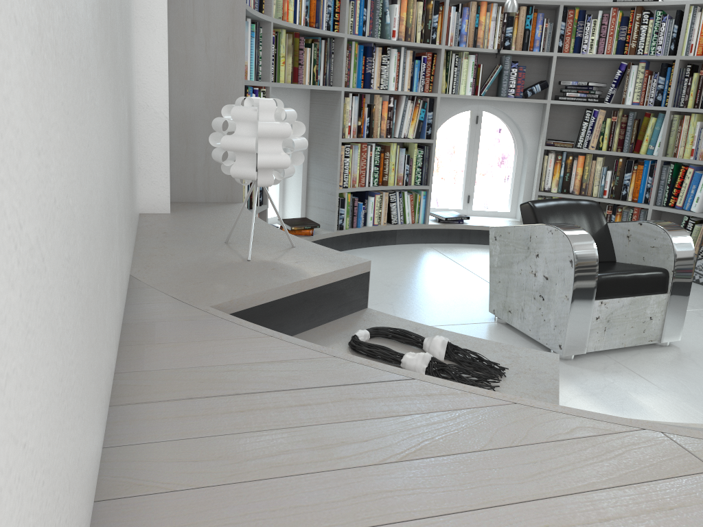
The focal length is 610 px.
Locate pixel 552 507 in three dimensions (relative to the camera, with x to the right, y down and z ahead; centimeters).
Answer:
(29, 38, 87)

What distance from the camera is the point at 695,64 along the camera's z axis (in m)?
4.80

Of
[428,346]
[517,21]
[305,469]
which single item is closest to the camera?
[305,469]

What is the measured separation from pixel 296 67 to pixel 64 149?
3740mm

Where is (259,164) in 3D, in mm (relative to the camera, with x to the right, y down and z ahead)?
(-292, -256, 1925)

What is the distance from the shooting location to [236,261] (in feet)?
6.55

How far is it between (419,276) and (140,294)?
2.91 meters

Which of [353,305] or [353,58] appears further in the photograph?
[353,58]

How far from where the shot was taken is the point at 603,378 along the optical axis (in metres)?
2.90

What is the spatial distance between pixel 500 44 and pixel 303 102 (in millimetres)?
1730

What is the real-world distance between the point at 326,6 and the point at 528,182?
2.47 meters

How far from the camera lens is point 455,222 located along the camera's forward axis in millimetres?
5402

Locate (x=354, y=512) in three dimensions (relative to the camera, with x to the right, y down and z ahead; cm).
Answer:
(0, 37, 84)

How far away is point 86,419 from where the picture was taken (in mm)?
765

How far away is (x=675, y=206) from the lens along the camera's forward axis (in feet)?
15.7

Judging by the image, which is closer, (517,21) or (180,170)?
(180,170)

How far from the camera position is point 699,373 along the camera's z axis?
302 cm

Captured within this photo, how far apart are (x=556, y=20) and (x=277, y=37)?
249 centimetres

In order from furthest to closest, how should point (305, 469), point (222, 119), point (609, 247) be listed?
point (609, 247), point (222, 119), point (305, 469)

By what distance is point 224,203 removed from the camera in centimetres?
295

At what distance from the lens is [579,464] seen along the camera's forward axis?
980 mm

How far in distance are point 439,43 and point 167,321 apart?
13.5ft
